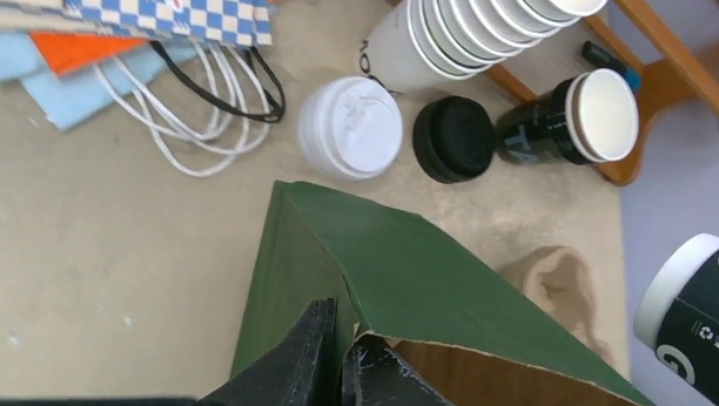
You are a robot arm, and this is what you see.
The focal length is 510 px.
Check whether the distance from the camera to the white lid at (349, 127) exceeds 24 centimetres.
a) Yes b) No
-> a)
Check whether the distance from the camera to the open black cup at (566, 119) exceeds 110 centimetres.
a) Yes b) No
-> b)
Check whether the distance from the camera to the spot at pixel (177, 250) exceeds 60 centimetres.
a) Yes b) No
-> b)
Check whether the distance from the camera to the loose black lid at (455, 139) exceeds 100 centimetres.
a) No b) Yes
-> a)
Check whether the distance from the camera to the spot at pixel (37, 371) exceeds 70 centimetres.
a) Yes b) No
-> b)
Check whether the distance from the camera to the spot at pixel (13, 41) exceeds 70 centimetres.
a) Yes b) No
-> b)
